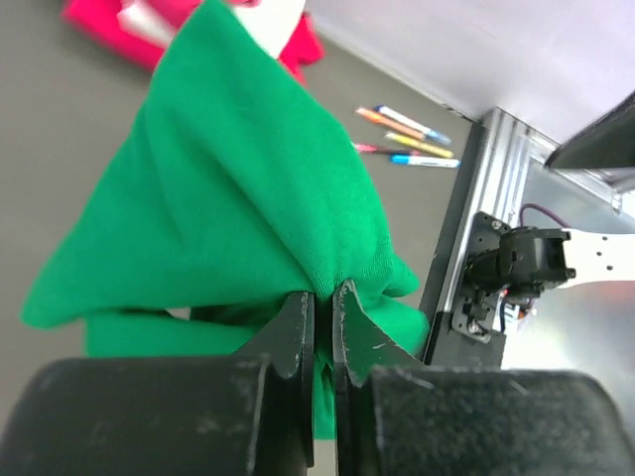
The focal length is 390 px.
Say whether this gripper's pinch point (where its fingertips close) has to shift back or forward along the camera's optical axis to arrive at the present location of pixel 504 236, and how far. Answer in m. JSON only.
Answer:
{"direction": "forward", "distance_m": 0.353}

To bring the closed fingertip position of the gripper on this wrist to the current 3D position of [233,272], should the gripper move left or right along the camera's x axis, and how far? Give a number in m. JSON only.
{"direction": "left", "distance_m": 0.031}

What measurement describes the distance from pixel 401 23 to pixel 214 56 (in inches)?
22.17

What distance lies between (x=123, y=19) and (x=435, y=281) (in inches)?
20.57

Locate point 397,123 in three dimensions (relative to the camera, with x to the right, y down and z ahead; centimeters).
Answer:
(12.0, -18.5, 62.2)

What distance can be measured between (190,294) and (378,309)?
2.80 inches

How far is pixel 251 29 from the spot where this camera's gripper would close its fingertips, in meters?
0.412

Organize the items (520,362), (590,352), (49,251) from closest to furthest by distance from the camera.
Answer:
1. (520,362)
2. (49,251)
3. (590,352)

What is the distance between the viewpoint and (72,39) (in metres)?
0.485

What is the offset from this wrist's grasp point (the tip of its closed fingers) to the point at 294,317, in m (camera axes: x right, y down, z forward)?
(-0.008, 0.002, -0.046)

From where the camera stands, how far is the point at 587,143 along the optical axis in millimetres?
195

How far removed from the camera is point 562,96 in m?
0.634

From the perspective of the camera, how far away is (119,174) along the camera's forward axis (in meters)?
0.159

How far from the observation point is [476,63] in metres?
0.631

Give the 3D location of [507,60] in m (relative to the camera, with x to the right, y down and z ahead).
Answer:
(0.293, -0.281, 0.607)

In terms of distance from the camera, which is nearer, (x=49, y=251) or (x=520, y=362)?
(x=520, y=362)

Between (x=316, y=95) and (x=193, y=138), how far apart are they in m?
0.481

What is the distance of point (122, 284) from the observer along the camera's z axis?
0.144 m

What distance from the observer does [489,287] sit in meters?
0.558

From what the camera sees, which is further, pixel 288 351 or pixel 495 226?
pixel 495 226

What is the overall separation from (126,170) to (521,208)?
666mm

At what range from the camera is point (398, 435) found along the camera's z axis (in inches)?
1.18

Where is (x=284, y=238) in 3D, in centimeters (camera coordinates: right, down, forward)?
(-1.2, 0.0, 12.6)

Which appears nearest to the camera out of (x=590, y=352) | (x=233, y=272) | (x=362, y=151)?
(x=233, y=272)

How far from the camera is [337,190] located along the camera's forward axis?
133mm

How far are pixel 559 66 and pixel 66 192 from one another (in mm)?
706

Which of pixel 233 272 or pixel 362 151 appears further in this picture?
pixel 362 151
